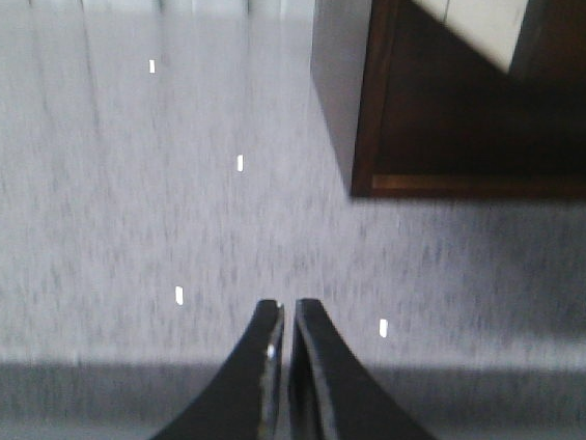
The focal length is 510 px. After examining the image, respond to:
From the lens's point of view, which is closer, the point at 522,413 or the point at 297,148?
the point at 522,413

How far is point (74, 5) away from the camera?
70.6 cm

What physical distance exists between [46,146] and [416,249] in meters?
0.24

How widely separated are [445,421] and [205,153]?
0.21 m

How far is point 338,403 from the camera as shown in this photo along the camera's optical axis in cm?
7.7

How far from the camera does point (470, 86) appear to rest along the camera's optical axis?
252mm

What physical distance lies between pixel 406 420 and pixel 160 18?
698 mm

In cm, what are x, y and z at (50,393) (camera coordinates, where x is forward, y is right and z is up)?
(19.3, -8.9, -6.4)

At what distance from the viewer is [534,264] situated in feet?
0.80

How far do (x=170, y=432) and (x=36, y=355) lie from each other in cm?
13.9

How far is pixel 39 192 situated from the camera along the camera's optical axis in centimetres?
28.1

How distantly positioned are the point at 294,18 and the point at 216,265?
56.7cm

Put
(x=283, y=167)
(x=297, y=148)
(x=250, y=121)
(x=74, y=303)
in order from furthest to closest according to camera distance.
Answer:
1. (x=250, y=121)
2. (x=297, y=148)
3. (x=283, y=167)
4. (x=74, y=303)

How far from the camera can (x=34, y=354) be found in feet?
0.61

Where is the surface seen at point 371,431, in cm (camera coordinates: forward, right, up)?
(7.1, 1.1, -2.8)

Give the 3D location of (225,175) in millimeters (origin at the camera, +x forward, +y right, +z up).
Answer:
(304, -40, 26)

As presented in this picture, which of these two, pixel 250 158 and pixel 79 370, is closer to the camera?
pixel 79 370

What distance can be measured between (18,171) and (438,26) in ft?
0.81

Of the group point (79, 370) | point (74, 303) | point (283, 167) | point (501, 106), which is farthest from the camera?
point (283, 167)

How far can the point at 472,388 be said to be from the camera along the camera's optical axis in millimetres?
194

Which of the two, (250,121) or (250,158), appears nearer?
(250,158)

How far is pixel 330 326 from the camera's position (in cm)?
10.4

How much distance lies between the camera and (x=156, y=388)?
0.633 feet
